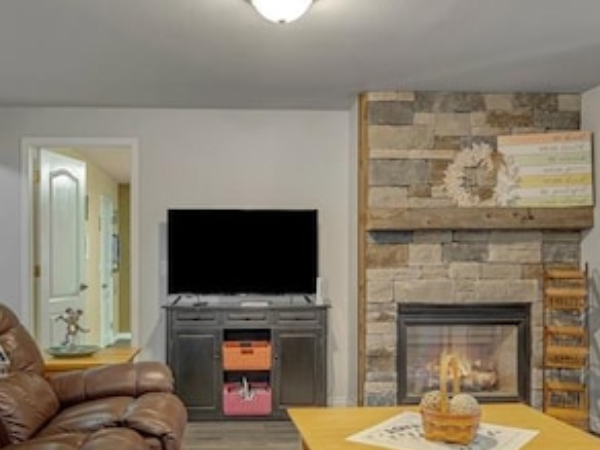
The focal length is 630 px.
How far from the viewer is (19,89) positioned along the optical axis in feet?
14.9

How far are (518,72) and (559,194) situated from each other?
3.14 ft

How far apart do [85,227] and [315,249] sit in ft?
8.42

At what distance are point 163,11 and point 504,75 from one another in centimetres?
234

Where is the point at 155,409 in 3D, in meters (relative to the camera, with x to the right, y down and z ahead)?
(-0.60, 0.77, 2.54)

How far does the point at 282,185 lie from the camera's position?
5214mm

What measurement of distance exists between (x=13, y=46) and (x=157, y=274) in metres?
2.09

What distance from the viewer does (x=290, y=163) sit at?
17.2 ft

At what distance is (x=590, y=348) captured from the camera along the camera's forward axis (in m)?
4.61

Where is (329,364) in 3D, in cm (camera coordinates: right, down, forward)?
(23, 114, 508)

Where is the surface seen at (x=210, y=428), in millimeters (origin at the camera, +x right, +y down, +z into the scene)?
(-649, 1469, 4426)

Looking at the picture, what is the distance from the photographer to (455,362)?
7.74 feet

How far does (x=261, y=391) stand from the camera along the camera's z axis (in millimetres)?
4698

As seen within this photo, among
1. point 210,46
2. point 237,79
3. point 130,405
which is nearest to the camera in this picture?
point 130,405

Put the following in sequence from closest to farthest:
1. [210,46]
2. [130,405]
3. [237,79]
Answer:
1. [130,405]
2. [210,46]
3. [237,79]

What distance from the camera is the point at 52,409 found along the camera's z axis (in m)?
2.72

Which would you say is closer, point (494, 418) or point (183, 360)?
point (494, 418)

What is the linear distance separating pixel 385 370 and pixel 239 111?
2362 millimetres

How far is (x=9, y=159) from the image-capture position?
5041mm

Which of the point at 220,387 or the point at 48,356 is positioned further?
the point at 220,387

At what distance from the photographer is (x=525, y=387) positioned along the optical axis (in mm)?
4691

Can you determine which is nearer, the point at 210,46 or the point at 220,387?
the point at 210,46

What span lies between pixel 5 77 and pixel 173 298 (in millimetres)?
2031
